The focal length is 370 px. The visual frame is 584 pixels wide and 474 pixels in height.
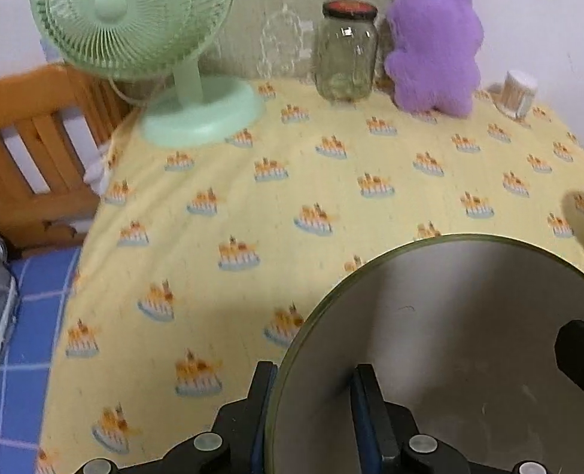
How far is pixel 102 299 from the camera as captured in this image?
0.983 feet

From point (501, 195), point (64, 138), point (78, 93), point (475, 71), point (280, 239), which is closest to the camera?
point (280, 239)

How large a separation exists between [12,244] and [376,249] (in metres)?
0.917

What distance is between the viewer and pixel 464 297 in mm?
114

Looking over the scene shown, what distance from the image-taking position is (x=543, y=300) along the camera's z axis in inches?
4.10

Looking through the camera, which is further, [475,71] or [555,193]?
[475,71]

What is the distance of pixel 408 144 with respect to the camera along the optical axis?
1.419ft

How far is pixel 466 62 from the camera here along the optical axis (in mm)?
420

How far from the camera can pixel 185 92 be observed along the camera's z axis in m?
0.443

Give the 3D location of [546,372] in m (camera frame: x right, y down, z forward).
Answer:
(0.093, 0.047, 0.104)

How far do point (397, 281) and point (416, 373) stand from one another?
3.8cm

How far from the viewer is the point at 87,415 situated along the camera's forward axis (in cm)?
23.3

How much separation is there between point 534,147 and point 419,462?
0.534 metres

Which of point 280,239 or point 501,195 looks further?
point 501,195

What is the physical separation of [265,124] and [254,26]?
17.4 cm

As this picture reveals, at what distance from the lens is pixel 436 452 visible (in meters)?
0.066

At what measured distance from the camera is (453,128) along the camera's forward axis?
1.514ft

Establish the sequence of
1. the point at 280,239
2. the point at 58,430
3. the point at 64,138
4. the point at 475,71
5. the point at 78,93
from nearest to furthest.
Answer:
the point at 58,430 < the point at 280,239 < the point at 475,71 < the point at 78,93 < the point at 64,138

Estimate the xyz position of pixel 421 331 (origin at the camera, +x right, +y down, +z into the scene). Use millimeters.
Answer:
(44, 32, 116)

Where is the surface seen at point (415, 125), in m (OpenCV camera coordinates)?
(0.163, -0.153, 0.460)

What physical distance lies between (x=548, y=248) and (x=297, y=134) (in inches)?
12.68

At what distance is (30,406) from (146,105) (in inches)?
22.19

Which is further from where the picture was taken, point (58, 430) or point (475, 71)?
point (475, 71)
